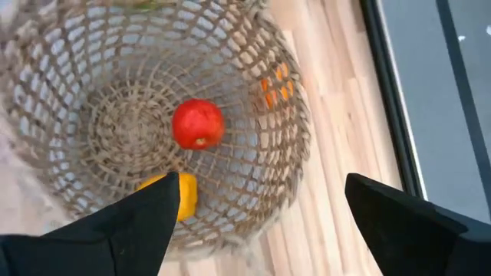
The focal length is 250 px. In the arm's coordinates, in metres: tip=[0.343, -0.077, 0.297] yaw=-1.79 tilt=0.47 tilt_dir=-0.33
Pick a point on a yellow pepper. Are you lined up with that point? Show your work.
Yellow pepper: pixel (188, 182)
Spot straight below the gripper: (240, 169)
Gap right in the image ~ -0.078 m
Gap up in the image ~ -0.018 m
Image right, in the arm's axes = (cos(yaw), sin(yaw)) = (cos(-1.79), sin(-1.79)) = (-0.217, -0.976)
Image up, in the arm's axes = (-sin(yaw), cos(yaw)) = (0.976, -0.217)
Move = gap right * image right + gap up * image up = -0.078 * (-0.217, -0.976) + (-0.018) * (0.976, -0.217) = (-0.001, 0.080) m
New position = tip + move = (0.343, -0.077) + (-0.001, 0.080) = (0.342, 0.003) m
Distance to move = sqrt((-0.001)**2 + 0.080**2) = 0.080 m
Lined up (within 0.02 m)? 0.080 >= 0.02, so no
